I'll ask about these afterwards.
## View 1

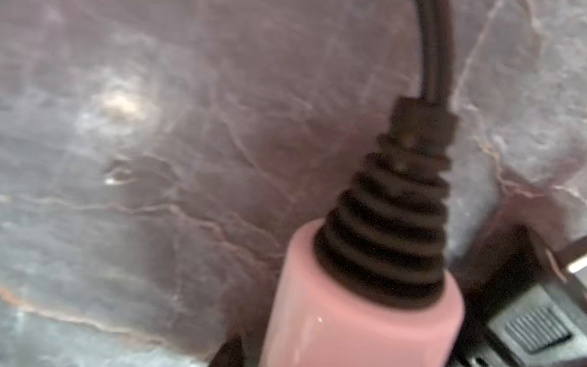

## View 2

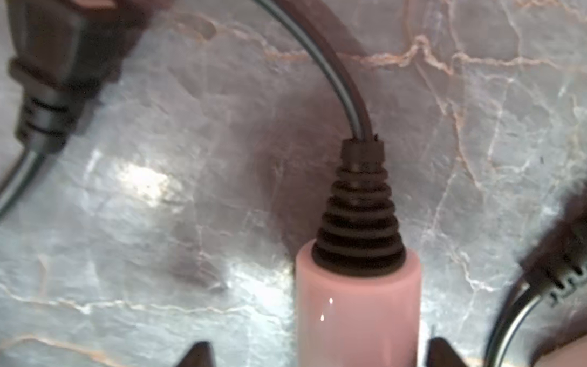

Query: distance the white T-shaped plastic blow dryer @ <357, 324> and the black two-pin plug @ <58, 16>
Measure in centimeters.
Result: 9.1 centimeters
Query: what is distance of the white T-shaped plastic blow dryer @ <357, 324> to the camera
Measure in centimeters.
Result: 8.7 centimeters
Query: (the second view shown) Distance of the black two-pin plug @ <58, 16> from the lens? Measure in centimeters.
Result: 7.8 centimeters
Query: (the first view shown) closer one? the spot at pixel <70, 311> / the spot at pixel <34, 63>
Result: the spot at pixel <34, 63>
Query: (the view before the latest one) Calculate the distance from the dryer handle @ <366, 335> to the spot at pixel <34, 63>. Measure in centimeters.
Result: 7.1 centimeters
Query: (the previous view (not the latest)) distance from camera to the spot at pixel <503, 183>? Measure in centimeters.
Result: 7.9 centimeters
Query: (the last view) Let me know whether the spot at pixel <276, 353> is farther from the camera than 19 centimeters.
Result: no
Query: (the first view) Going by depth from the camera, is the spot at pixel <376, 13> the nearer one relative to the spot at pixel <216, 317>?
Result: yes
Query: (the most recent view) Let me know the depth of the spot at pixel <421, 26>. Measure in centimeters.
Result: 9.3 centimeters
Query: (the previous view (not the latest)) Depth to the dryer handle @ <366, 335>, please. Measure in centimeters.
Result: 5.7 centimeters
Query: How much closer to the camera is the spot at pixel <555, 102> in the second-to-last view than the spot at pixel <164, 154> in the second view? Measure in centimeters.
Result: 3.3 centimeters
